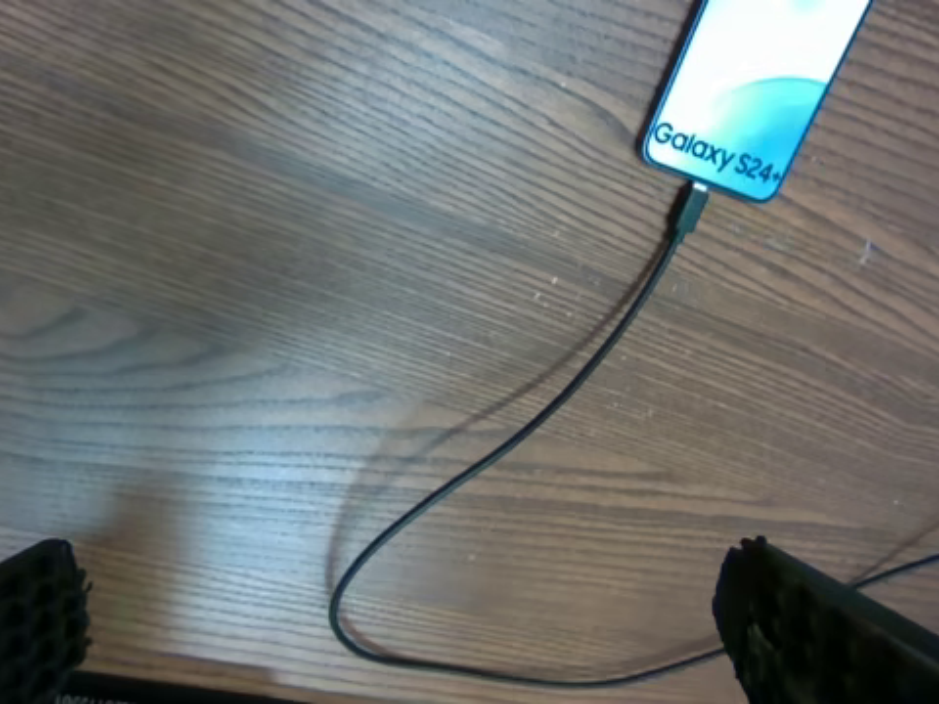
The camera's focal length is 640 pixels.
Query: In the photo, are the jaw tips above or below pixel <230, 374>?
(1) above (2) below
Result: 2
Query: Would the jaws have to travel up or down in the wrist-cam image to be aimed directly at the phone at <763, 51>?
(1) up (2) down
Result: 1
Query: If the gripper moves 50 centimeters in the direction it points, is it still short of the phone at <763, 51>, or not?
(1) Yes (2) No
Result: 2
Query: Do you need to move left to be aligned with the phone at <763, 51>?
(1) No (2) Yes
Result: 1
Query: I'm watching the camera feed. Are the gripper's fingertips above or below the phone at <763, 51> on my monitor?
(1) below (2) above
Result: 1
